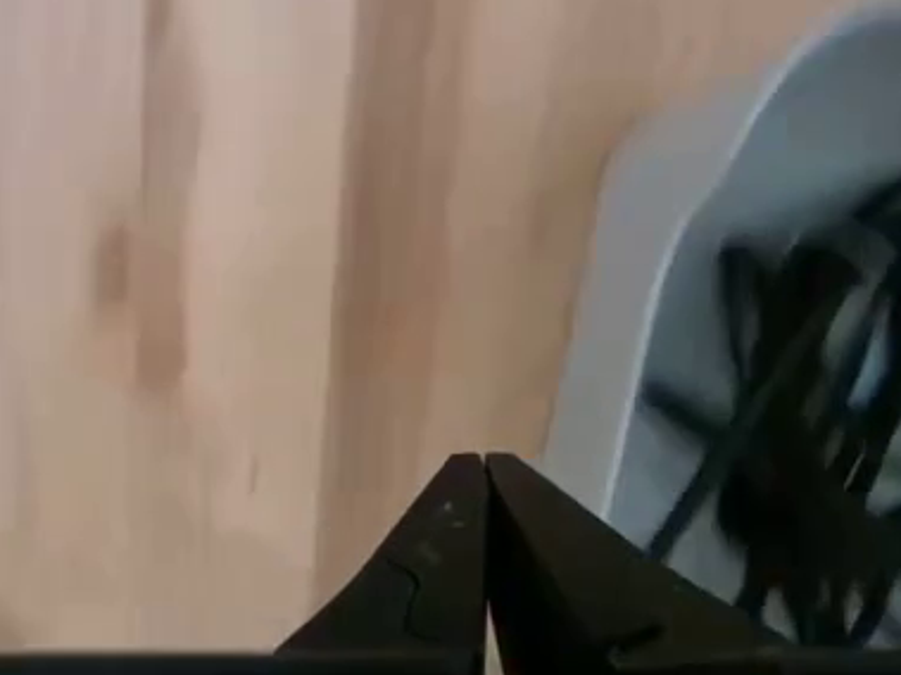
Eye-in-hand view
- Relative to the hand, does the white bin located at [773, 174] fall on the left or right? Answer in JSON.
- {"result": "right"}
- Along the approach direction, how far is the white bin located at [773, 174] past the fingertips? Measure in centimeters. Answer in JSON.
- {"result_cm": 9.8}
